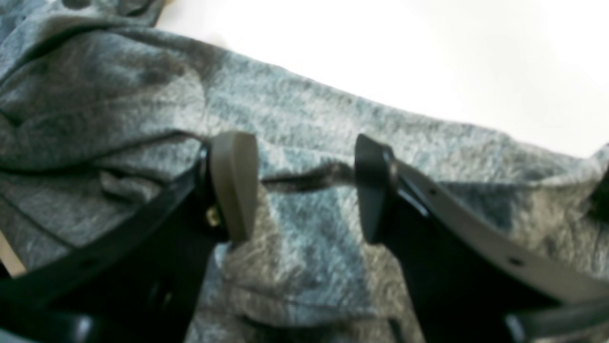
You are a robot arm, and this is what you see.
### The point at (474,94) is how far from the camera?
0.16 meters.

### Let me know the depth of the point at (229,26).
0.20 meters.

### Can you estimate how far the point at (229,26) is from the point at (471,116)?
0.18 meters.

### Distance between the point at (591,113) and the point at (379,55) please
0.13 meters.

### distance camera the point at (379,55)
0.18 meters.

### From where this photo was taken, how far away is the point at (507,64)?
0.17 meters.

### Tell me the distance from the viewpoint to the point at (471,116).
0.16 meters.

